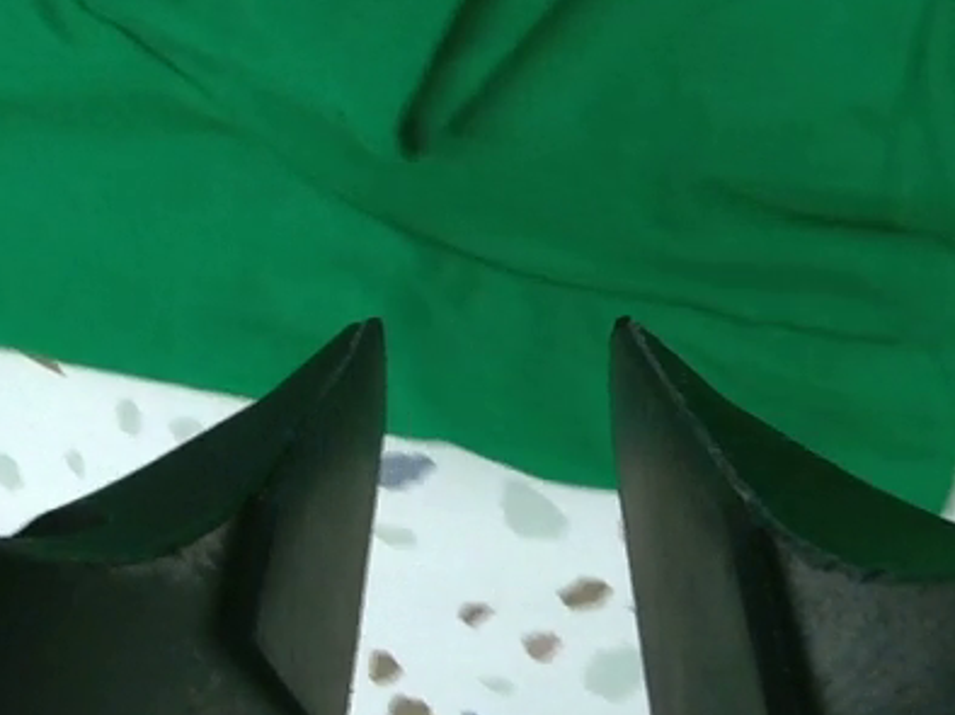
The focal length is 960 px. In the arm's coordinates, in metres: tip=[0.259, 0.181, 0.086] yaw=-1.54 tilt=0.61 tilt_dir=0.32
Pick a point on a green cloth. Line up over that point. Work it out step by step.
Green cloth: pixel (197, 6)
Where the gripper would land: (559, 224)
Offset right in the image ≈ -0.081 m
Offset up in the image ≈ 0.048 m
Image right, in the arm's axes = (cos(yaw), sin(yaw)) = (cos(-1.54), sin(-1.54)) = (0.031, -1.000)
Image up, in the arm's axes = (-sin(yaw), cos(yaw)) = (1.000, 0.031)
Move = offset right * image right + offset up * image up = -0.081 * (0.031, -1.000) + 0.048 * (1.000, 0.031) = (0.045, 0.082) m
Target = tip + move = (0.259, 0.181) + (0.045, 0.082) = (0.304, 0.263) m
Distance to move = sqrt(0.045^2 + 0.082^2) = 0.094 m
Lined up before the move (within 0.02 m)? 0.094 >= 0.02, so no
